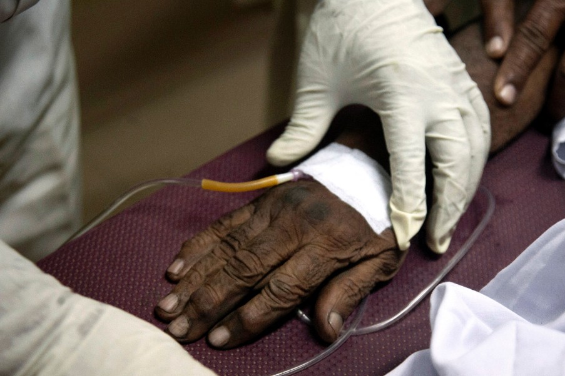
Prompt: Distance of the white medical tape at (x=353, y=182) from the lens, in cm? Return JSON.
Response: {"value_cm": 48.9}

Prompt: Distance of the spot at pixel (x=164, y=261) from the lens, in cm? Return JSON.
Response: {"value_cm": 46.9}

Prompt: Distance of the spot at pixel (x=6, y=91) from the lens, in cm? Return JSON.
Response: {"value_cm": 46.2}

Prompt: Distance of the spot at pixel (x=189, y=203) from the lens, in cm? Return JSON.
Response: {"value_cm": 51.0}

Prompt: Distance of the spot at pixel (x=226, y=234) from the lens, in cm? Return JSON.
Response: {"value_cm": 47.9}

